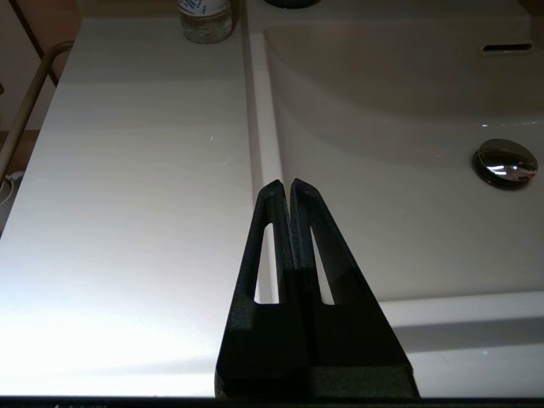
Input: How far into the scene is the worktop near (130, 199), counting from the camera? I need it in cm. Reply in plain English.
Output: I'd say 32.2 cm.
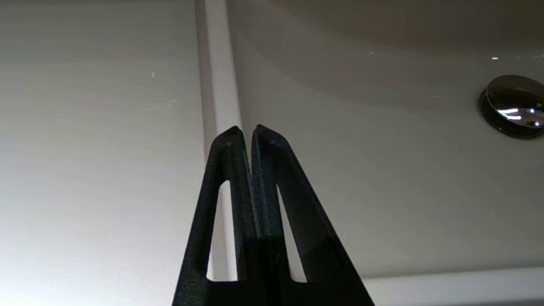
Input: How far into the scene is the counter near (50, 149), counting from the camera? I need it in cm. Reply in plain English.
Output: I'd say 30.9 cm.
